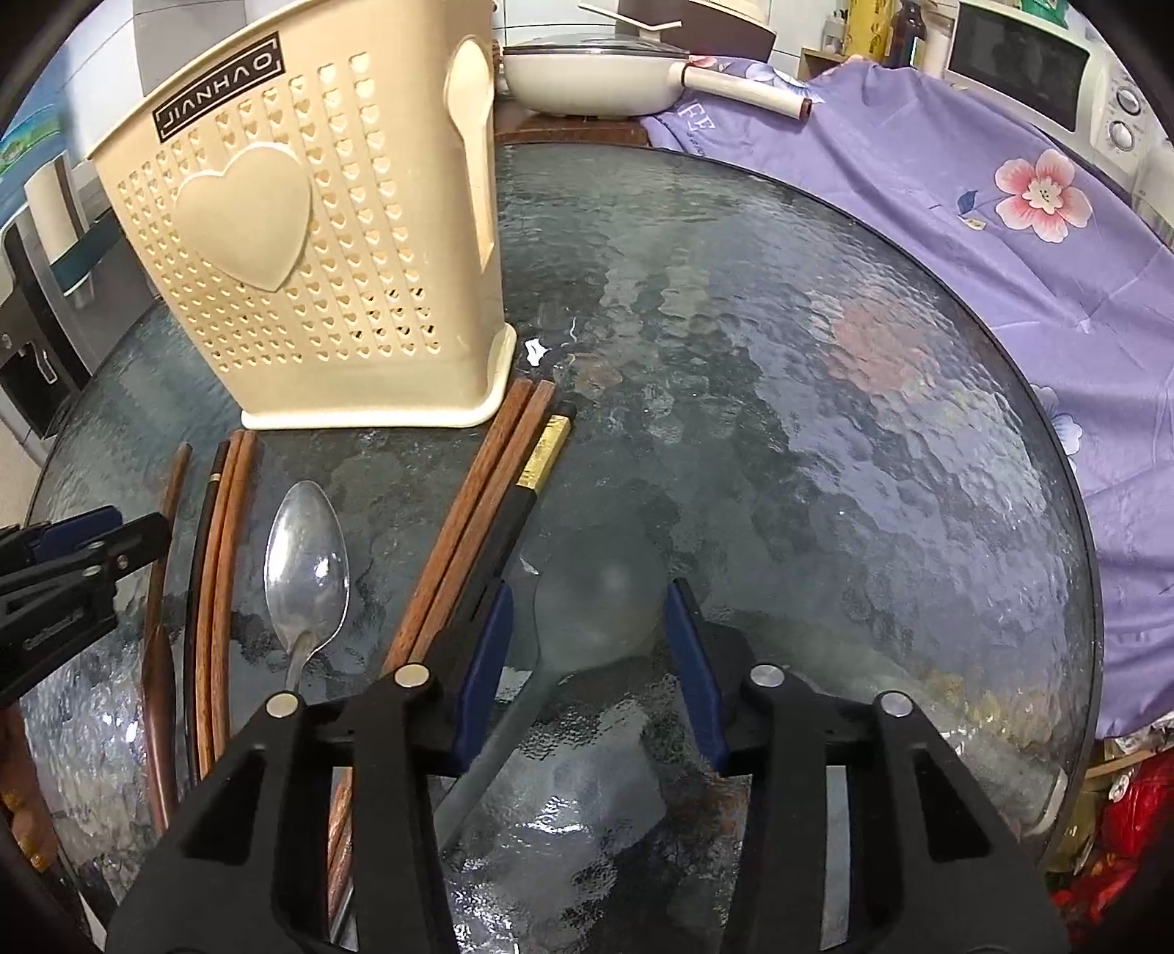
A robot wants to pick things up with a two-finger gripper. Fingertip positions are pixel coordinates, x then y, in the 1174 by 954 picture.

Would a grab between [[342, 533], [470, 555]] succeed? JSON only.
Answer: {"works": false, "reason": "finger_hits_object"}

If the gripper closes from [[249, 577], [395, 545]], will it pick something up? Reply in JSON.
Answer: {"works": true}

